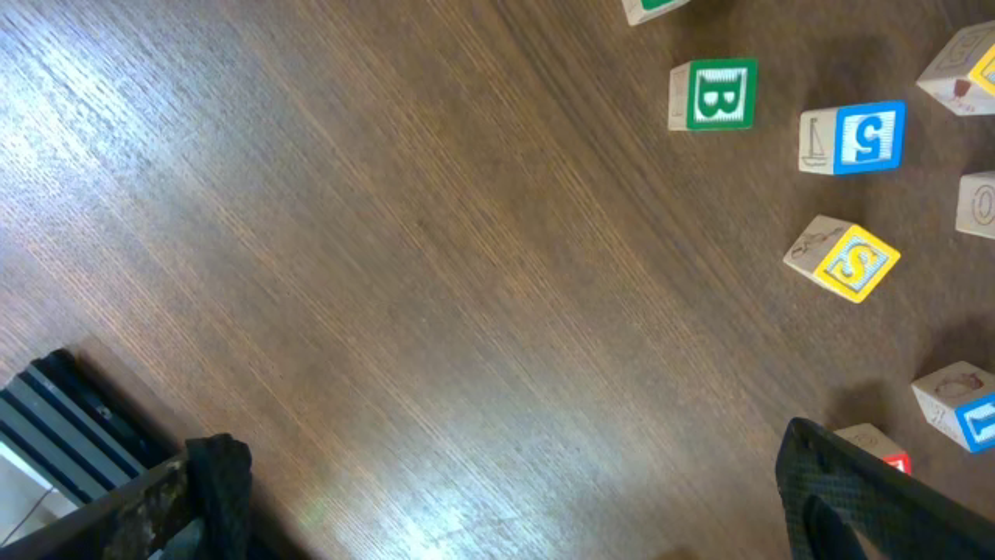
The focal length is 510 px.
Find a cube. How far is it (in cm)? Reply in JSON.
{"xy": [955, 391], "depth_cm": 27.3}
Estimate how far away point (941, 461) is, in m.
0.305
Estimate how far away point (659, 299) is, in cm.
28.6
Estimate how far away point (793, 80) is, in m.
0.252
